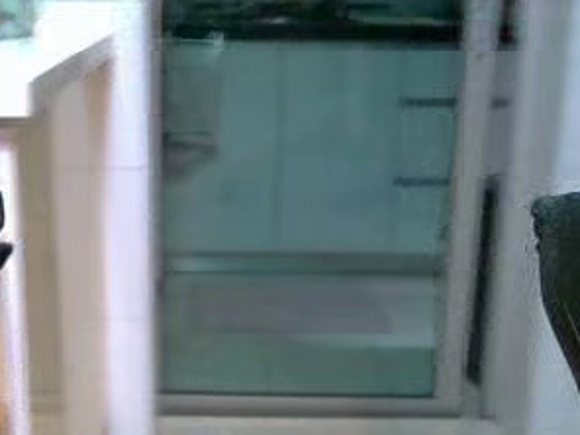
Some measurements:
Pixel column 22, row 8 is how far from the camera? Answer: Around 102.4cm.
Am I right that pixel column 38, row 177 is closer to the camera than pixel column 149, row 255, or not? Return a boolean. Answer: true
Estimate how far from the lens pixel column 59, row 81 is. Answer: Approximately 82.1cm.
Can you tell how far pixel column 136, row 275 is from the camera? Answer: It's 124.6cm away.
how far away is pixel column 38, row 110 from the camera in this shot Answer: Pixel column 38, row 110 sits about 74.8cm away.
